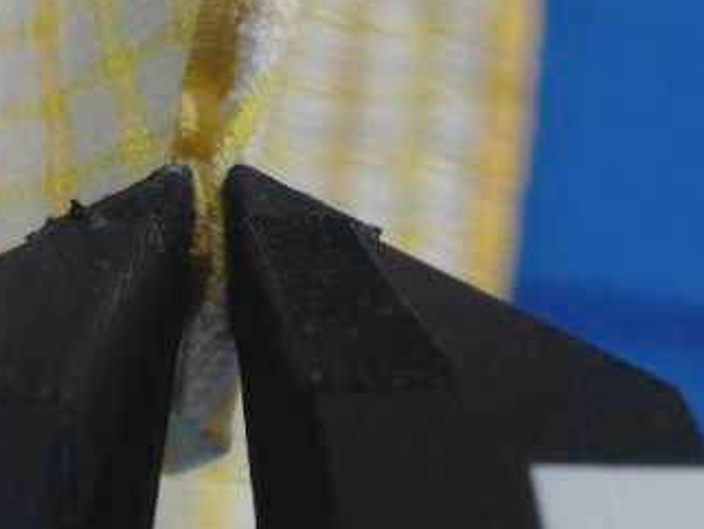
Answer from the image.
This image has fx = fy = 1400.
### From where this photo was taken, how far away is the spot at pixel (x=606, y=82)? Roughly is fine. Write numbers in words.
Twenty-five centimetres.

### Is the camera more than 30 centimetres away from the spot at pixel (x=487, y=266)?
Nope.

### Find the depth of the spot at pixel (x=441, y=242). Roughly is fine. Write numbers in words.
Twenty-three centimetres.

### Along the viewing direction, how far away is the spot at pixel (x=389, y=29)? Roughly is fine. Write numbers in words.
Twenty-three centimetres.

### Depth to the spot at pixel (x=424, y=207), please. Roughly is fine. Write numbers in words.
Twenty-three centimetres.

### Tell me how far into the scene the spot at pixel (x=654, y=183) sits, measured from the camera. Roughly is fine. Write numbers in words.
Twenty-five centimetres.

### The spot at pixel (x=582, y=113) is how far from the camera? Roughly is fine. Write numbers in words.
Twenty-five centimetres.

